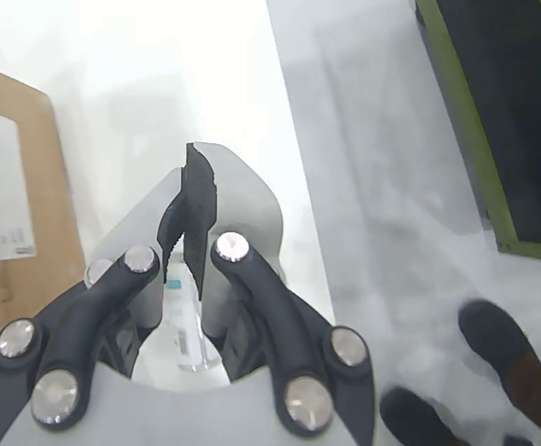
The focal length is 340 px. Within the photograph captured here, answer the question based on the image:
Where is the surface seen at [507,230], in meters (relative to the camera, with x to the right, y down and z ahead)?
(0.455, 0.013, 0.753)

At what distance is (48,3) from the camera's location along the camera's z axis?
0.317 metres

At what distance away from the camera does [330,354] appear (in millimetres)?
79

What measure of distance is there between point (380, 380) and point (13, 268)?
875 mm

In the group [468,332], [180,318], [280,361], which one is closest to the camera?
[280,361]

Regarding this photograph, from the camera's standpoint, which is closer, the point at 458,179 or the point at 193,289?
the point at 193,289

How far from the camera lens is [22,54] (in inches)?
12.68

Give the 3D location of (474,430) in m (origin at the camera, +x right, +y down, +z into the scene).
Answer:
(0.458, 0.472, 0.906)

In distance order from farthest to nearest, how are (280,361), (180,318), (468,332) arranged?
(468,332)
(180,318)
(280,361)

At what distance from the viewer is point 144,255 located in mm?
84

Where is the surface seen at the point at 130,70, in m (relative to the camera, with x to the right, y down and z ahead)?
(-0.147, -0.159, 0.315)

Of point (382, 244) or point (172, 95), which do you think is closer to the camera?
point (172, 95)

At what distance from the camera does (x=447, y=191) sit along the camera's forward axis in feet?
2.932

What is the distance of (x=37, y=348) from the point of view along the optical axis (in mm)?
64

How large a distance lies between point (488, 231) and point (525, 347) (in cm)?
25.2

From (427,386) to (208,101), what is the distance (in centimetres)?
87.8

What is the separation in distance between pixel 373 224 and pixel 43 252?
30.46 inches

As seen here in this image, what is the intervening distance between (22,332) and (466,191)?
38.43 inches

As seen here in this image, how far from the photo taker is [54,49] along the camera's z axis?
320 millimetres

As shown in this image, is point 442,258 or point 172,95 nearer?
point 172,95

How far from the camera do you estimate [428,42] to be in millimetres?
884

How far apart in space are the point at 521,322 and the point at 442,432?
0.304 m

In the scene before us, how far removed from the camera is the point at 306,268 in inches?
12.25
